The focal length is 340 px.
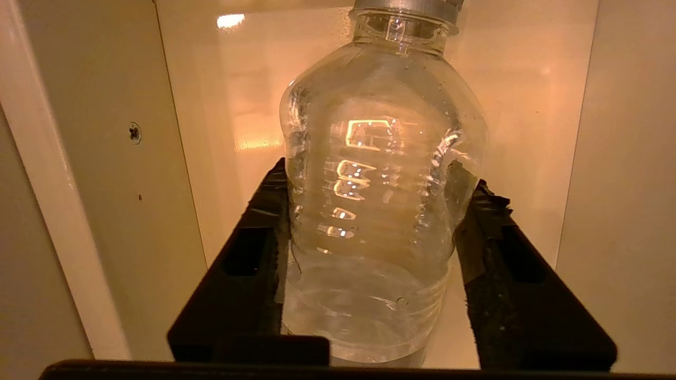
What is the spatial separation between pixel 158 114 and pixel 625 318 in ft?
0.633

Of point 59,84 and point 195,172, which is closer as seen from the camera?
point 59,84

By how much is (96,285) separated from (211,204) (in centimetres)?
6.3

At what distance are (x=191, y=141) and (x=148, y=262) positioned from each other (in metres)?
0.054

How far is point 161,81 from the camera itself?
13.3 cm

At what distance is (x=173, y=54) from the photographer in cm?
13.5

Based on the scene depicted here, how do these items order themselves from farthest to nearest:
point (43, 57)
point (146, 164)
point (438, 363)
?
point (438, 363)
point (146, 164)
point (43, 57)

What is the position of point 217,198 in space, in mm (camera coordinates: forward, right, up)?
(158, -57, -3)

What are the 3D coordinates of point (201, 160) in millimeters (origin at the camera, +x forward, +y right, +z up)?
(151, -62, 14)

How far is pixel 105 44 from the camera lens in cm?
10.3

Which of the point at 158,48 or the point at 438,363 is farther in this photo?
the point at 438,363

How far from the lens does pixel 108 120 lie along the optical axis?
104 mm

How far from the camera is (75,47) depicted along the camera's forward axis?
9.1cm

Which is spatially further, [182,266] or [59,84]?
[182,266]

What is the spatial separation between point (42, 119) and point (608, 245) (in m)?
0.191

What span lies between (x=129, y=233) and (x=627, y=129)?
0.177m

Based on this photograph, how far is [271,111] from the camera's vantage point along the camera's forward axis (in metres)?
0.145

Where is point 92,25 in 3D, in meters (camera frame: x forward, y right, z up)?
(0.098, -0.072, 0.049)

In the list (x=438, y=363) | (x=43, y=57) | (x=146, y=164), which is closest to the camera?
(x=43, y=57)

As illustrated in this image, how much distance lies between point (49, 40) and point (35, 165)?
0.032 metres

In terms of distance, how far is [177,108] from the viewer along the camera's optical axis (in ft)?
0.466

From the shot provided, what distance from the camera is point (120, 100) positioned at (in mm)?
109

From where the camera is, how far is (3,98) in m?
0.081
